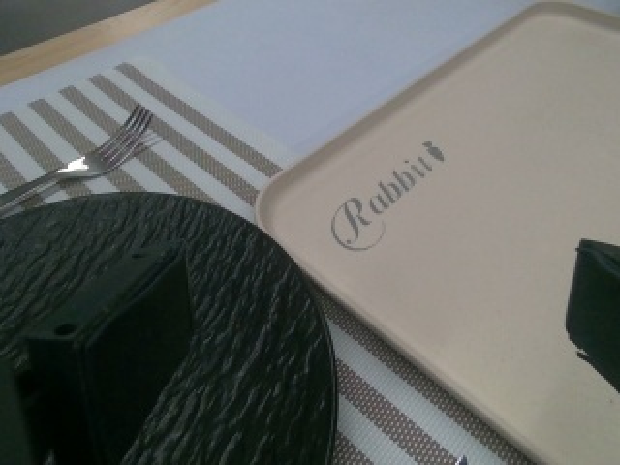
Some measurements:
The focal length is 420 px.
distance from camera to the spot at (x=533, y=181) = 25 centimeters
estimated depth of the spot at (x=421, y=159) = 26 centimeters
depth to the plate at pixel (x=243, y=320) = 18 centimeters
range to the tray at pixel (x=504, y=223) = 23 centimeters
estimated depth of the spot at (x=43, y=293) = 20 centimeters
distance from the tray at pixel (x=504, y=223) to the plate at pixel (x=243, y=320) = 15 centimeters
